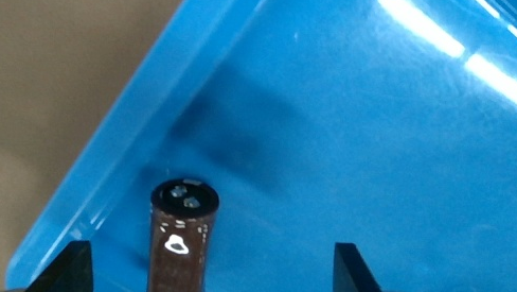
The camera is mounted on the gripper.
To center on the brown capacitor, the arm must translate left.
